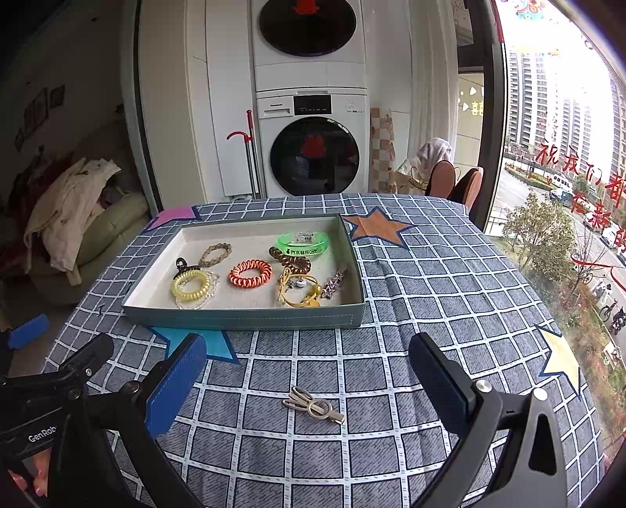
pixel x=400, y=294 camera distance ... 10.9 in
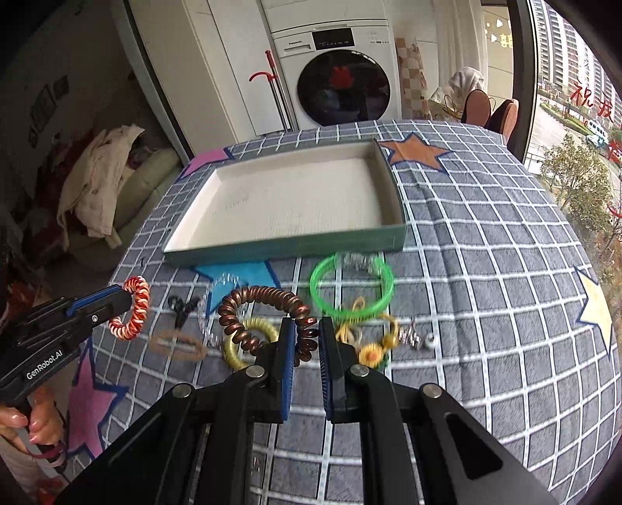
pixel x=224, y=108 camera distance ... 34.8 in
